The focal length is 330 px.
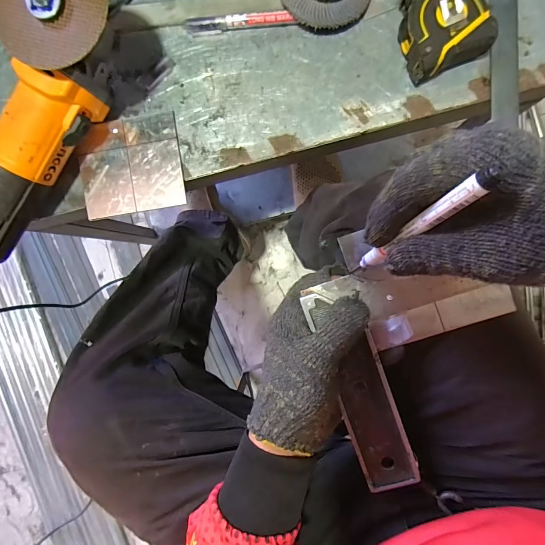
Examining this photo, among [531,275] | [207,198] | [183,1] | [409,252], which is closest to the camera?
[531,275]

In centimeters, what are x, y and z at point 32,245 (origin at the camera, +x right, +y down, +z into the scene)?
(-66.9, -7.6, 93.3)

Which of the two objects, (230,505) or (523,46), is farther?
(523,46)

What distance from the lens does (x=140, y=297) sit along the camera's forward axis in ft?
1.666

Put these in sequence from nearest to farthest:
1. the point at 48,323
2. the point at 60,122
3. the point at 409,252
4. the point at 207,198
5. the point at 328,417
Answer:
the point at 409,252 < the point at 328,417 < the point at 60,122 < the point at 207,198 < the point at 48,323

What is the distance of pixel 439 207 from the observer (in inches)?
7.30

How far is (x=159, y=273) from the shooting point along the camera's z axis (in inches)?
21.66

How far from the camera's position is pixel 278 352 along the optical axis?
26.4cm

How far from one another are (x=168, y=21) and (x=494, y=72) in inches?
13.15

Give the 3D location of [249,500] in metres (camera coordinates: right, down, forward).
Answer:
(-0.017, 0.176, 0.259)

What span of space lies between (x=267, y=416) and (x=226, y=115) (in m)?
0.296

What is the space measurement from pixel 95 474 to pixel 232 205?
0.560 meters

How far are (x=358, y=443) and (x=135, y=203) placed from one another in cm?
32.4

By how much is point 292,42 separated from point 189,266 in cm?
35.6

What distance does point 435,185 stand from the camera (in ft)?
0.595

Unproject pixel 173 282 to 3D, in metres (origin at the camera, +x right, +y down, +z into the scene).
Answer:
(-0.154, 0.015, 0.520)

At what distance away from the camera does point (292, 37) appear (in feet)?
1.128

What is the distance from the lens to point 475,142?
174mm

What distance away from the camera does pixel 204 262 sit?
60.0cm

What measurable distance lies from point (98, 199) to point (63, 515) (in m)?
1.024

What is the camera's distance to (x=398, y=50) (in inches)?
13.16

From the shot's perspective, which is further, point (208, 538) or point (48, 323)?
point (48, 323)

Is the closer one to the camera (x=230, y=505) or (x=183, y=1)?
(x=230, y=505)
